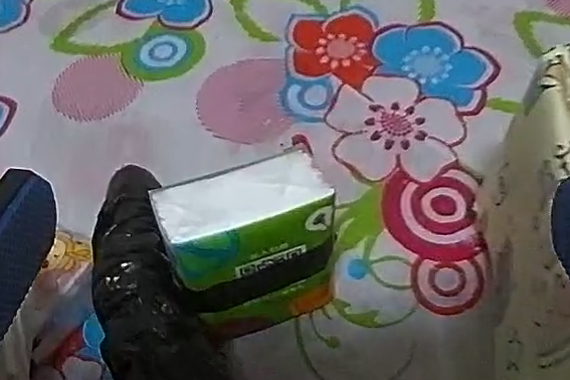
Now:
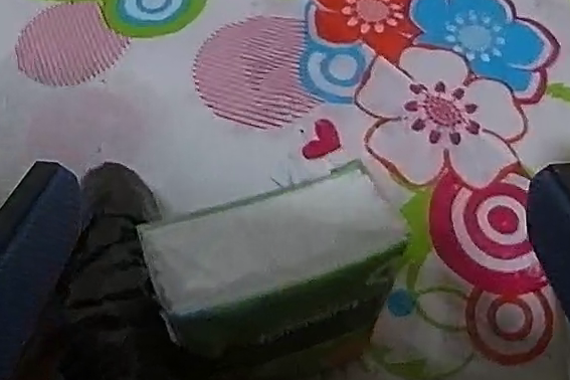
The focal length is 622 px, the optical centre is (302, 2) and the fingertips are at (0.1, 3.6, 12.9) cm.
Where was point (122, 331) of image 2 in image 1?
[138, 271]
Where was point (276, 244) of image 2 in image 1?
[246, 200]
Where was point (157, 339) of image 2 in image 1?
[165, 279]
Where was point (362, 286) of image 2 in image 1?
[306, 230]
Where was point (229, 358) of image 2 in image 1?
[216, 295]
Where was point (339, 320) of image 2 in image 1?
[296, 264]
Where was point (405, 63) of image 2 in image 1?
[366, 89]
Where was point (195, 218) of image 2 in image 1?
[188, 184]
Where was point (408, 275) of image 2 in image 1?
[365, 248]
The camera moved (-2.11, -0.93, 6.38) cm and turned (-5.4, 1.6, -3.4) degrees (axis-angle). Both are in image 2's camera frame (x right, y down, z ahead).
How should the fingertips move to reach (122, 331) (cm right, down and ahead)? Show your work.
Same point in image 1: (138, 271)
Lens distortion: significant, but it mostly cancels in the depth
Without the rotation = (138, 271) rotated by (5.4, -1.6, 3.4) degrees = (112, 196)
Shift in y = 196 − 331 = -135 px
Pixels from centre = 196 − 2 = 194 px
Depth = (focal length × move down − pixels from centre × move ahead) ÷ shift = (622 × (-0.93) − 194 × 6.38) ÷ (-135) = (-578.46 − 1237.72) ÷ (-135) = -1816.18 ÷ (-135) = 13.5 cm
Right of the camera ≈ -4.5 cm
Down from the camera ≈ 8.2 cm
Offset = (right, down, depth) − fingertips = (-4.5, 8.2, 13.5) − (0.1, 3.6, 12.9) = (-4.6, 4.6, 0.6) cm
Between the fingers? no
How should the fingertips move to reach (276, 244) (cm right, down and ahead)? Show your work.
Same point in image 1: (246, 200)
Lens distortion: significant, but it mostly cancels in the depth
Without the rotation = (246, 200) rotated by (5.4, -1.6, 3.4) degrees = (220, 134)
Shift in y = 134 − 244 = -110 px
Pixels from centre = 134 − 2 = 132 px
Depth = (focal length × move down − pixels from centre × move ahead) ÷ shift = (622 × (-0.93) − 132 × 6.38) ÷ (-110) = (-578.46 − 842.16) ÷ (-110) = -1420.62 ÷ (-110) = 12.9 cm
Right of the camera ≈ -0.6 cm
Down from the camera ≈ 5.3 cm
Offset = (right, down, depth) − fingertips = (-0.6, 5.3, 12.9) − (0.1, 3.6, 12.9) = (-0.7, 1.7, 0.0) cm
Between the fingers? maybe
